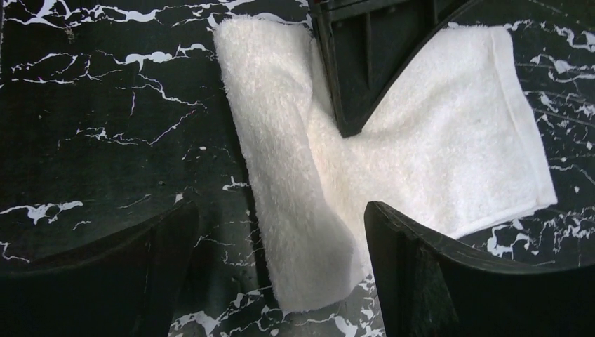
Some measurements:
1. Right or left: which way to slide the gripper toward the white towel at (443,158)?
Confirmed: right.
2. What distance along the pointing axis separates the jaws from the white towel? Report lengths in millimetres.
60 millimeters in the pointing direction.
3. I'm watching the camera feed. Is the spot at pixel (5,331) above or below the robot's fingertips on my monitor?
In the picture, the spot at pixel (5,331) is below the robot's fingertips.
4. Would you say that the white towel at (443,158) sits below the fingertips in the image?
No.
